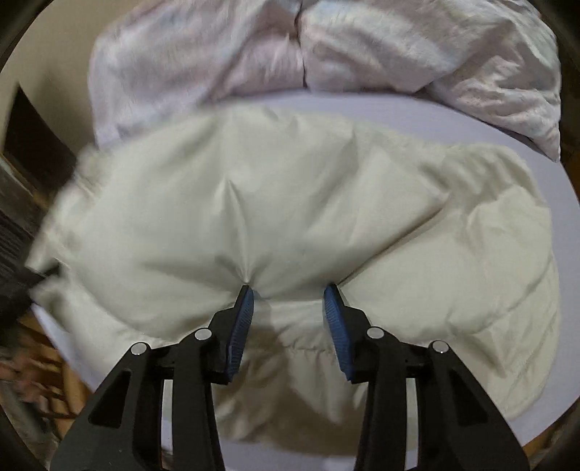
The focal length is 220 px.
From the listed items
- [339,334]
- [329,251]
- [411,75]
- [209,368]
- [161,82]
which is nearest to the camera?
[209,368]

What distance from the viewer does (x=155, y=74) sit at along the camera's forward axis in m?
0.275

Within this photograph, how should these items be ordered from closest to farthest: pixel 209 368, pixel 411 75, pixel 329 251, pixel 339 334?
pixel 209 368, pixel 339 334, pixel 329 251, pixel 411 75

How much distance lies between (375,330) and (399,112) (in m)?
0.319

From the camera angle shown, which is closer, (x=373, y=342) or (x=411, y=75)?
(x=373, y=342)

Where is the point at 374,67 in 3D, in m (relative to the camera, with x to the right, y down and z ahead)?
(0.125, -0.246, 0.240)

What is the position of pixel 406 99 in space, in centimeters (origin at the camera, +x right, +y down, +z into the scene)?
(19.4, -22.3, 28.1)

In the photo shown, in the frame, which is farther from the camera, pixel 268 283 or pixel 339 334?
pixel 268 283

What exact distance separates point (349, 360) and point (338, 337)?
18mm

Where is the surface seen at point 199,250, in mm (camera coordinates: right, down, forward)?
(-55, 10, 129)

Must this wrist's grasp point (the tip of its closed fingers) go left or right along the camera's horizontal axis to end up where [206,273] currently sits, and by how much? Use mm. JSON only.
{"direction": "left", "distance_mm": 52}

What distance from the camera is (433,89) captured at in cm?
24.5

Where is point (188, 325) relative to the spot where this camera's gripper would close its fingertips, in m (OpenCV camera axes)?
(-0.064, 0.021, -0.008)

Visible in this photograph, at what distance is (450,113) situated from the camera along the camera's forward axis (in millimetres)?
259

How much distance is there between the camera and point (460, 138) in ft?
0.763

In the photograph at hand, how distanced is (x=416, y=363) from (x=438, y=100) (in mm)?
405

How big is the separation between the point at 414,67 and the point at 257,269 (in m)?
0.346

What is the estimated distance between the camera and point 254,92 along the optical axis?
0.311 m

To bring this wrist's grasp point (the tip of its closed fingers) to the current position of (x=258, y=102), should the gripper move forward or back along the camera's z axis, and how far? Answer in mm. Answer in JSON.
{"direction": "forward", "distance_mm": 187}

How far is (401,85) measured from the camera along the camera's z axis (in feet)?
0.847

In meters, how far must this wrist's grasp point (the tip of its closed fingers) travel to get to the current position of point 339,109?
0.282

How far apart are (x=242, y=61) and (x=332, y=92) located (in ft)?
0.502

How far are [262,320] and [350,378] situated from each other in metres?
0.062

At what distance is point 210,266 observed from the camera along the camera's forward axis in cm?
12.8

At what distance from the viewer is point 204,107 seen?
0.325m

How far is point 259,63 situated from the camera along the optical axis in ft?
0.887

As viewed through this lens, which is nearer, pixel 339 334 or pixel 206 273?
pixel 339 334
